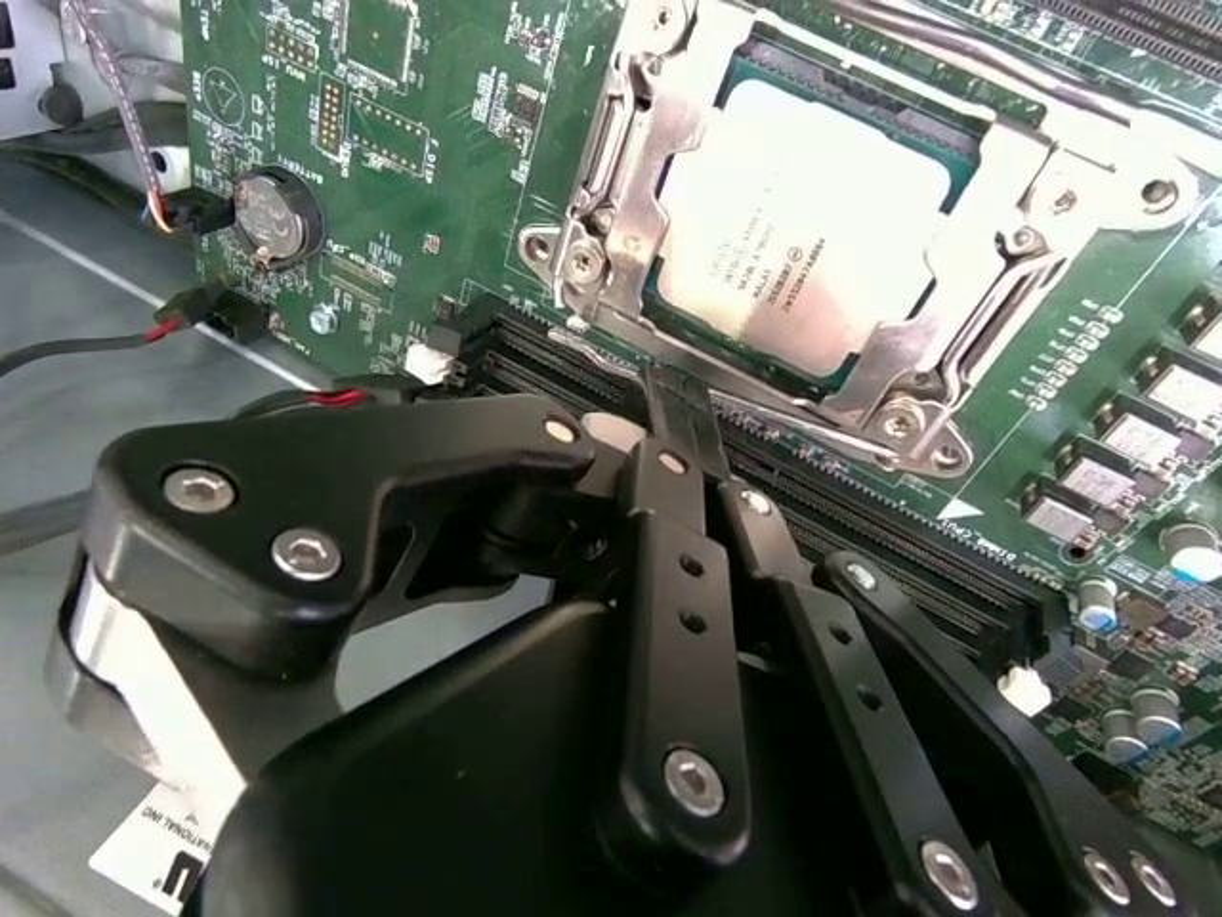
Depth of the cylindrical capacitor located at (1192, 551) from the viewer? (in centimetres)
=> 13.2 centimetres.
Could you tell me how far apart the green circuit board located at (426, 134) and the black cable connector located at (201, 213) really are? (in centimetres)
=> 6.8 centimetres.
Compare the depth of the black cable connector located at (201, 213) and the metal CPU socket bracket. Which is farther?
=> The black cable connector.
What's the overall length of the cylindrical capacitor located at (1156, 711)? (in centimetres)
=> 1.1 centimetres.
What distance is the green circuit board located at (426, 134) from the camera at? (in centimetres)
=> 15.8 centimetres.
